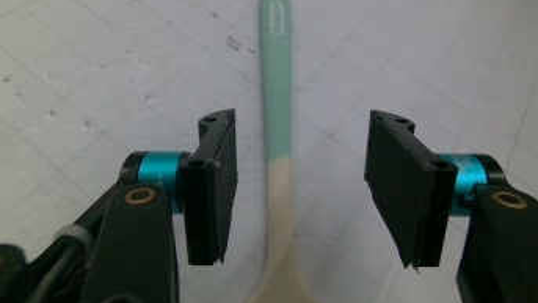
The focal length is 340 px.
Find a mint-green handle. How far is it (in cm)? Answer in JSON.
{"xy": [275, 0], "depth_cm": 17.9}
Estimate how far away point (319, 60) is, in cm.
16.9
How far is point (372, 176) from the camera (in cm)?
10.5
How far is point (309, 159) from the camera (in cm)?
14.2
